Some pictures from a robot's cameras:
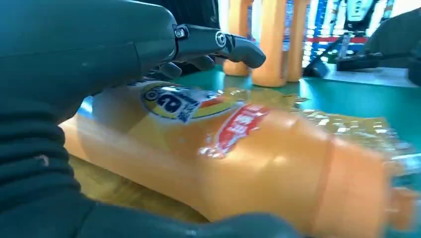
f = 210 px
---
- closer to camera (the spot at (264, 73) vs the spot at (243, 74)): the spot at (264, 73)
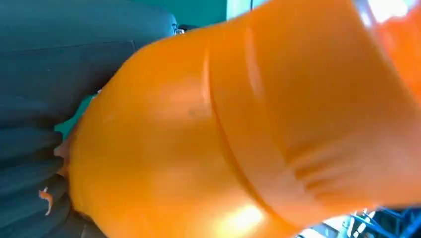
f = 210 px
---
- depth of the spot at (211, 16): 0.53 metres
